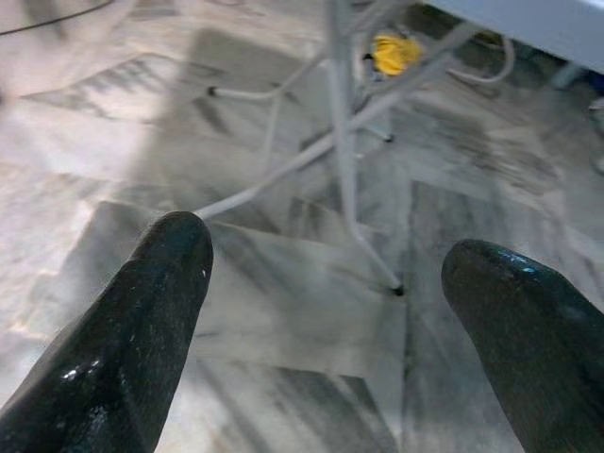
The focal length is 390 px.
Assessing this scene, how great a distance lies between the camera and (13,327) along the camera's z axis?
71.9 cm

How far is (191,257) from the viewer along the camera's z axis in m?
0.086

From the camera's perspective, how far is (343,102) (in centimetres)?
62.7

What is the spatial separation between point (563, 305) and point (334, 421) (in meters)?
0.843

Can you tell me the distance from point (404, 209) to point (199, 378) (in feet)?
2.407

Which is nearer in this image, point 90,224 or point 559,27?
point 559,27

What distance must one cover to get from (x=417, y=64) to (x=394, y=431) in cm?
73.9

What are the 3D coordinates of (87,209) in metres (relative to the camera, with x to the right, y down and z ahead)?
(-0.495, -0.042, 0.871)

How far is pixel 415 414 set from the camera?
0.866m

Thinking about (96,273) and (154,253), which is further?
(96,273)

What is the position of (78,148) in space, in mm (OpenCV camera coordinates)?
(-553, -193, 936)

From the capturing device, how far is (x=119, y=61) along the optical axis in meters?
1.113

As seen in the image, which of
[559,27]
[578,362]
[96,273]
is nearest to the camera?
[578,362]

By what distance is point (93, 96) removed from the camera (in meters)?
1.024

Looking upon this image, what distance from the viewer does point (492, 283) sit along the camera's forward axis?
3.26 inches

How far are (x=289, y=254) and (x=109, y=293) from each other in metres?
0.894

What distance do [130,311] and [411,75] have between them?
64.1cm

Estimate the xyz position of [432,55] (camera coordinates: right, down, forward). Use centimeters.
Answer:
(19.1, -25.7, 57.1)

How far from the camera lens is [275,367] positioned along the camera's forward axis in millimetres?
828

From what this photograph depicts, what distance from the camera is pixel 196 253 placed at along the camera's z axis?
0.296 ft

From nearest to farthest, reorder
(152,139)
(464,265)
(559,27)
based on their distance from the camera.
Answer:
(464,265), (559,27), (152,139)

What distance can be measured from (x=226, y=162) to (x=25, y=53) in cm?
60.9

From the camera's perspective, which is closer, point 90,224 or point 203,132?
point 90,224
